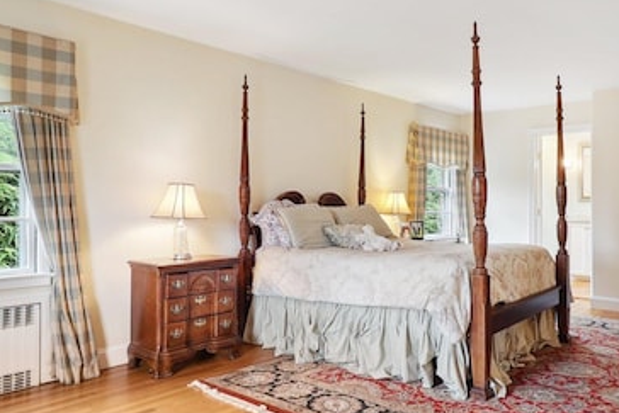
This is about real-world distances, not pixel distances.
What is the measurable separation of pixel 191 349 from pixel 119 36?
7.17ft

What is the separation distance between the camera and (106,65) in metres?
3.79

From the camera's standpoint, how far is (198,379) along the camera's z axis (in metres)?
3.36

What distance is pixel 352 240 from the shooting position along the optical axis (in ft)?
13.0

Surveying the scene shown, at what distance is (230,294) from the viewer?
12.5 feet

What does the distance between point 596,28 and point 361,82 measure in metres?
2.37

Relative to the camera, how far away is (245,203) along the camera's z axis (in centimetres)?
419

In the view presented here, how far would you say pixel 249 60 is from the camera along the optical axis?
4566mm

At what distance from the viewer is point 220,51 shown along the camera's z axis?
14.4 feet

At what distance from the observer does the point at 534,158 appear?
614 centimetres

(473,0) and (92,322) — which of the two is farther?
(92,322)

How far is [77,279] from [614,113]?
16.5 ft

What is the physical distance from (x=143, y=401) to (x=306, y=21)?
2.60m

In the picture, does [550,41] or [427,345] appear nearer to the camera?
[427,345]

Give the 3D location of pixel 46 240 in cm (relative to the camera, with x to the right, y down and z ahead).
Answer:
(-154, 21, 340)

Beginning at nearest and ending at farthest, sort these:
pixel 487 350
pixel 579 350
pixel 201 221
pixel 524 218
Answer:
pixel 487 350 → pixel 579 350 → pixel 201 221 → pixel 524 218

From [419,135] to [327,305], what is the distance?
121 inches

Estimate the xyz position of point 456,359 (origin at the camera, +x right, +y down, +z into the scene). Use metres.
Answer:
(0.84, 0.87, 2.81)

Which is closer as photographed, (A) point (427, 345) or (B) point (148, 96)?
(A) point (427, 345)

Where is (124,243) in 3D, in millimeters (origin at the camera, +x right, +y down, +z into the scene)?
(-1245, 267, 3846)

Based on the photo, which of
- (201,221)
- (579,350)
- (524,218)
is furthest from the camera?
(524,218)

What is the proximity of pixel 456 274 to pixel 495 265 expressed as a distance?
39cm

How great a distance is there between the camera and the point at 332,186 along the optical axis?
5.17 metres
